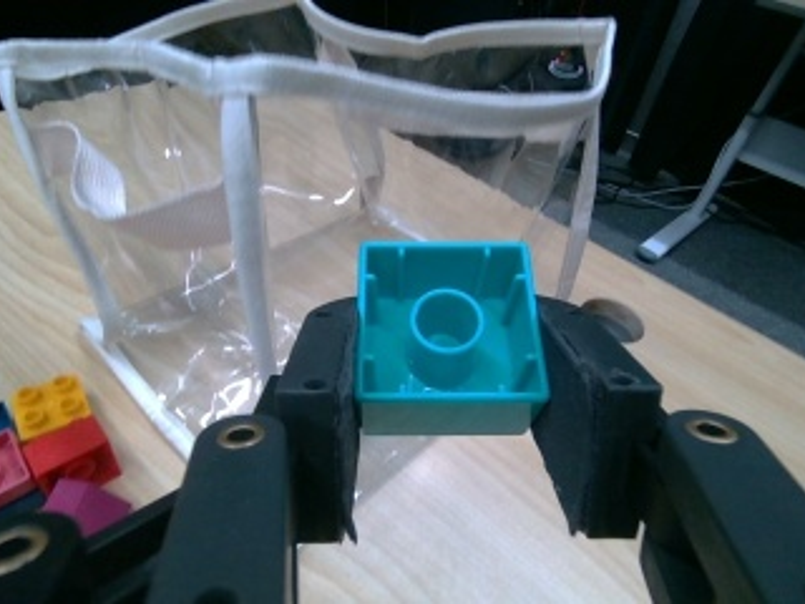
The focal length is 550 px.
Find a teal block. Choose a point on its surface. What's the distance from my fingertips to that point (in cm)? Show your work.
Where the fingertips would meet: at (442, 344), depth ~ 11.2 cm
Teal block: at (449, 358), depth ~ 9.2 cm
Forward = object depth - fingertip depth = 9.2 - 11.2 = -2.0 cm
Right of the fingertips ~ -0.1 cm
Down from the fingertips ~ 0.1 cm
Straight-line distance = sqrt(forward**2 + right**2 + down**2) = sqrt((-2.0)**2 + (-0.1)**2 + 0.1**2) = 2.0 cm
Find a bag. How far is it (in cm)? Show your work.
Location: (157, 137)
Edges: (74, 254), (606, 61)
Size in the image = sqrt((606 - 74)**2 + (254 - 61)**2) = 566 px
True size ~ 26.9 cm
Distance = focal length * true size / size in the image = 550 * 26.9 / 566 = 26.1 cm
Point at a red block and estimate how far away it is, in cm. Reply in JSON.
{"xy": [69, 454], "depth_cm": 24.5}
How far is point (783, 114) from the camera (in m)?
1.736
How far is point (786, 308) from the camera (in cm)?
161.0
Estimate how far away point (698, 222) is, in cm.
184.3
